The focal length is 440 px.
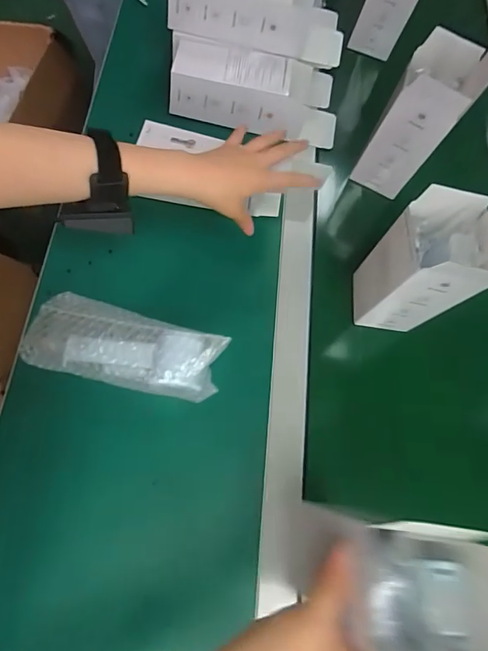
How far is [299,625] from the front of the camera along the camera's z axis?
0.313m

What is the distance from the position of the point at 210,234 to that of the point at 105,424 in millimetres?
273

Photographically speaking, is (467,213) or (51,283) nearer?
(467,213)

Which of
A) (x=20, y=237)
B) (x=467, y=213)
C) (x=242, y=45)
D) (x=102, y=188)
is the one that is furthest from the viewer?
(x=20, y=237)

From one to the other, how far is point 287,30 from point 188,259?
34.2 centimetres

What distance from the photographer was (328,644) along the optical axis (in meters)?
0.304

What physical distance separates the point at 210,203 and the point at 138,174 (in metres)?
0.078

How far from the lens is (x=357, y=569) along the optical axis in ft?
1.046

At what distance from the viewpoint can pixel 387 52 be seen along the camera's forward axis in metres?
0.718

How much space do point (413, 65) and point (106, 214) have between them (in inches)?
16.07

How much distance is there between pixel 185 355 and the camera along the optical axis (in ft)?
1.506

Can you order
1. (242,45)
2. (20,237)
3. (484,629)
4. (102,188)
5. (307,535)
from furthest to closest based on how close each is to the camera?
(20,237) > (242,45) > (307,535) > (102,188) > (484,629)

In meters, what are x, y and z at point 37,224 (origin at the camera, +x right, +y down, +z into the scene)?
(-0.548, -0.269, 1.126)

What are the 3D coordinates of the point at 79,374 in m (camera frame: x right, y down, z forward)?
(-0.183, 0.054, 0.488)

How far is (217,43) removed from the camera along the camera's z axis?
58.9 centimetres

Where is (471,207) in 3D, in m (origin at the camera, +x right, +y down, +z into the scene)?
(0.215, -0.114, 0.425)

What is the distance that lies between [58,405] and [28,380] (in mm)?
44

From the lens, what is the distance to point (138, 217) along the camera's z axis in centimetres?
57.7

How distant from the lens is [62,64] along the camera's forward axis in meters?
1.241

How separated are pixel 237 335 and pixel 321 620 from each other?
31.4 centimetres

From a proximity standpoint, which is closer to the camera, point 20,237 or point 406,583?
point 406,583

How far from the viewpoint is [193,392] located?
47.7 cm

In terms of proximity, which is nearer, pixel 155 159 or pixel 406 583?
pixel 406 583
